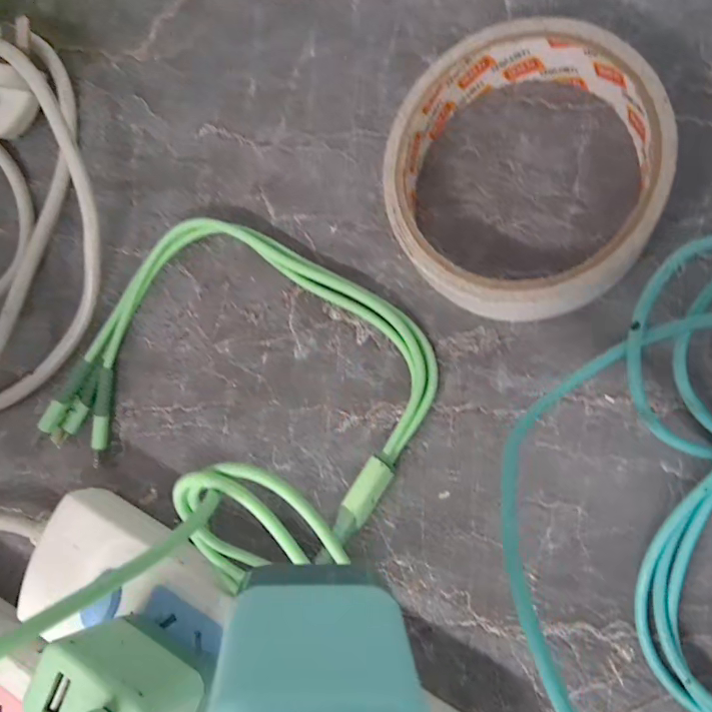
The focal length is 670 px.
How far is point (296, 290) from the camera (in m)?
0.27
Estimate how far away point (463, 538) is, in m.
0.24
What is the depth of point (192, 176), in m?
0.29
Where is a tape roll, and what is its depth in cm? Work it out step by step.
Location: (525, 50)
Edge pixels: (403, 103), (653, 228)
Size in pixels = √((653 − 403)² + (228 − 103)²) = 280 px
Actual size ≈ 9.1 cm
Distance from the camera = focal length × actual size ÷ size in pixels = 670 × 9.1 ÷ 280 = 21.8 cm
